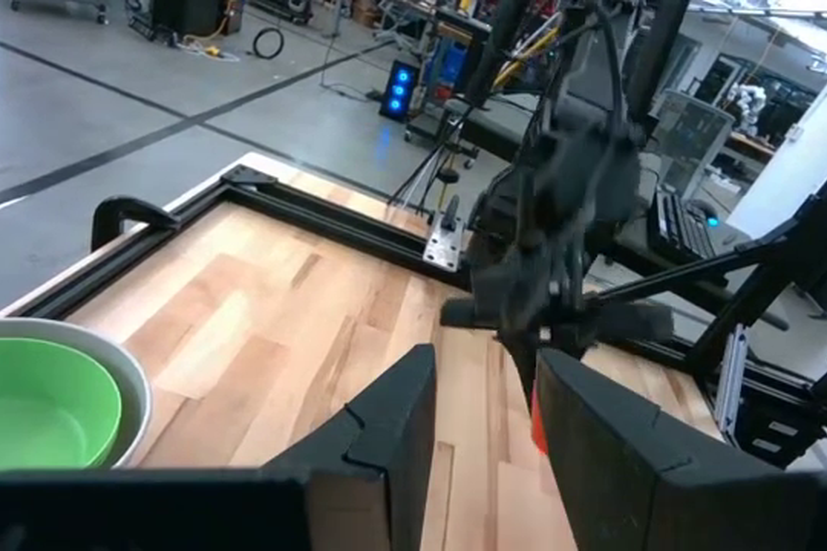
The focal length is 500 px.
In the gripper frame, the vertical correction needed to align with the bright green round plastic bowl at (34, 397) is 0.13 m down.
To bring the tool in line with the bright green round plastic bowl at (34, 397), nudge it left.
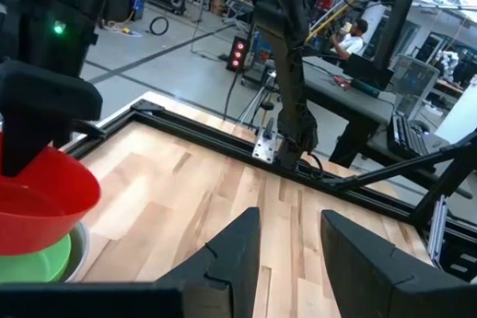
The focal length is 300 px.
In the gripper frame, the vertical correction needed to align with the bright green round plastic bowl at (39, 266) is 0.15 m down.
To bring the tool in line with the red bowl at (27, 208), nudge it left.
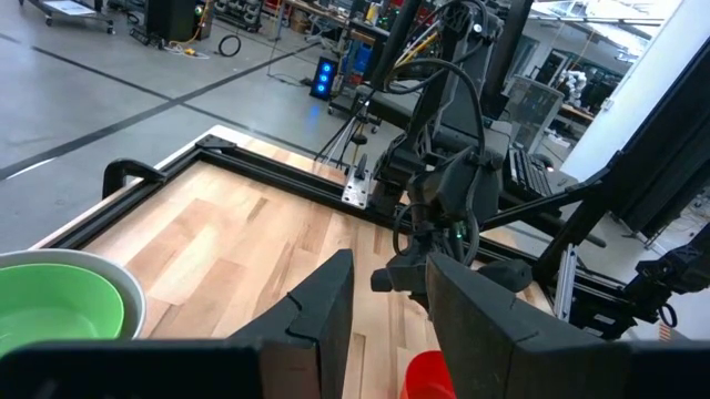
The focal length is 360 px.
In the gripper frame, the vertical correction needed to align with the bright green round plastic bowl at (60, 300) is 0.14 m down.
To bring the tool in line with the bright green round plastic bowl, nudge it left.
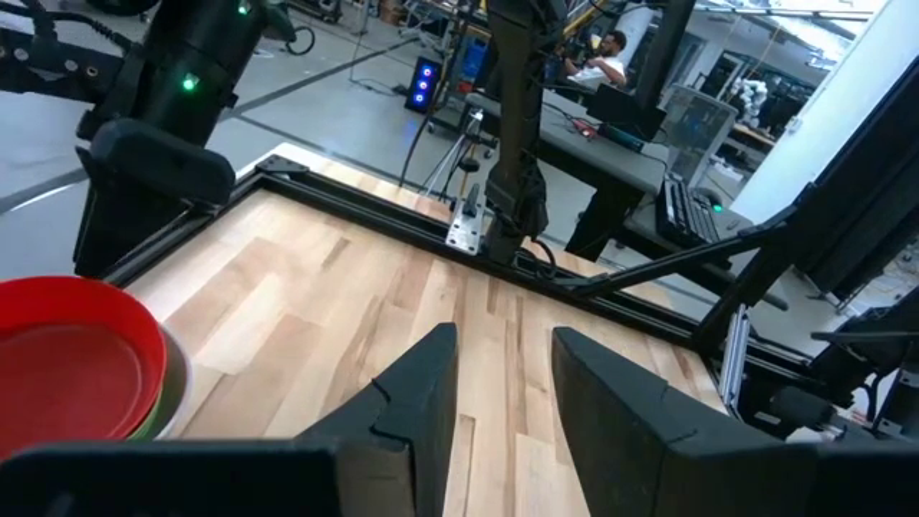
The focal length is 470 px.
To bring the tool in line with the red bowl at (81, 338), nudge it left.
